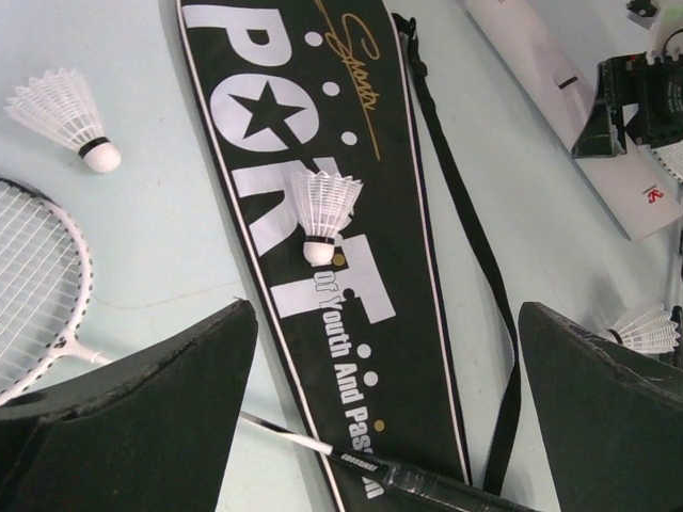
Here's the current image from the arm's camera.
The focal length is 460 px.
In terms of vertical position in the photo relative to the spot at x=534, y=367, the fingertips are further up.
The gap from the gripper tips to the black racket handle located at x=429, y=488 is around 0.261 m.
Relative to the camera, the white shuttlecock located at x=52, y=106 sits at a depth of 0.353 m.
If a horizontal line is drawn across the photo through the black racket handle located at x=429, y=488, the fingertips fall above it.
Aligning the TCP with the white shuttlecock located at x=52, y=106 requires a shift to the left.
